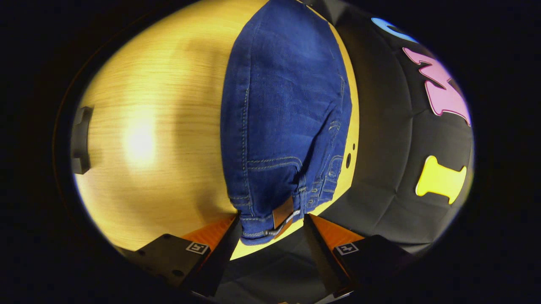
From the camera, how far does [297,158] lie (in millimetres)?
158

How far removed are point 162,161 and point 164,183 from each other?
0.020 m

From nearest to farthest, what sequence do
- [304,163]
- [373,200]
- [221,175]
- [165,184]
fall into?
[165,184]
[221,175]
[304,163]
[373,200]

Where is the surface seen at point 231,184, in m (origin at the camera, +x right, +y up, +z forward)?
(-0.036, -0.030, 0.117)

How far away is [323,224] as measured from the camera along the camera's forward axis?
0.102 meters

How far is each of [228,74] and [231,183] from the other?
0.357 feet

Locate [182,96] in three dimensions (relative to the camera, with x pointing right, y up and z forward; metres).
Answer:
(-0.066, 0.050, 0.076)

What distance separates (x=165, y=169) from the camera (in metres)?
0.078

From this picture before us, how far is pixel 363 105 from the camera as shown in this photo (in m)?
0.466

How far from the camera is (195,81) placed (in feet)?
0.258

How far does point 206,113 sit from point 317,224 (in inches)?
5.65

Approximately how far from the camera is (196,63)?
0.239 feet

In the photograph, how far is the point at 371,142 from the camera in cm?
46.0

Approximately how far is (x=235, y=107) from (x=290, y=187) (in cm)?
11.6

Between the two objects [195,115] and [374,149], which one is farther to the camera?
[374,149]

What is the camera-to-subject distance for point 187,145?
0.088 meters

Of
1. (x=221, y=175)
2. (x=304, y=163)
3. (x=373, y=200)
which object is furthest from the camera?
(x=373, y=200)

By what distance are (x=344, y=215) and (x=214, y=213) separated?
690mm

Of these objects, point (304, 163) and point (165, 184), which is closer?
point (165, 184)

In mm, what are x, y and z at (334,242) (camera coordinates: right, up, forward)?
(45, -71, 70)

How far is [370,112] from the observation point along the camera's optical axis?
17.44 inches

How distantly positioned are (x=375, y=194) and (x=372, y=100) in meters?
0.455

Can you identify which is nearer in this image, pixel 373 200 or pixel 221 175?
pixel 221 175
